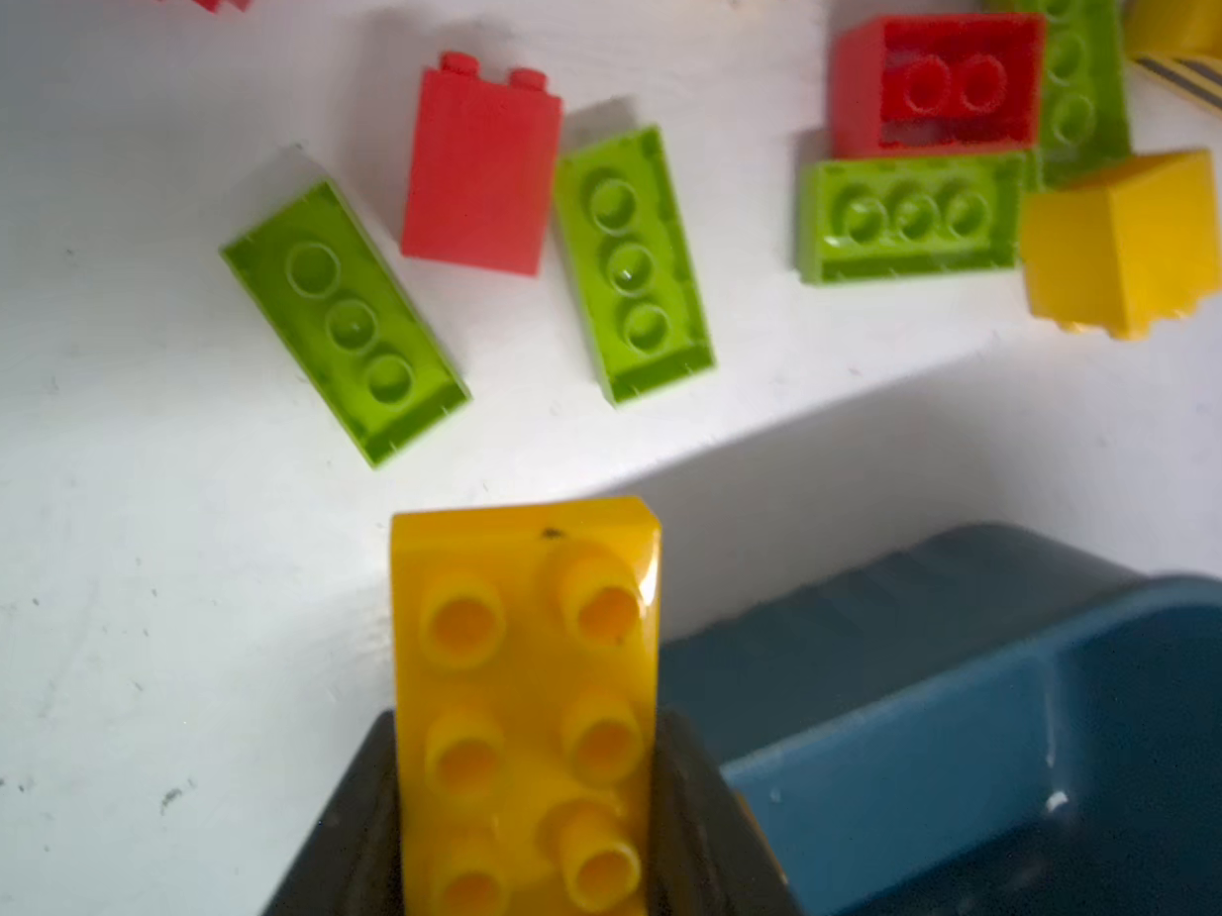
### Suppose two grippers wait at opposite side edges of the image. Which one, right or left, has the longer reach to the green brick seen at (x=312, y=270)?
right

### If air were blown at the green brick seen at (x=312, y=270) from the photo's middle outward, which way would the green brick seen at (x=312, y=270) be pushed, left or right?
left

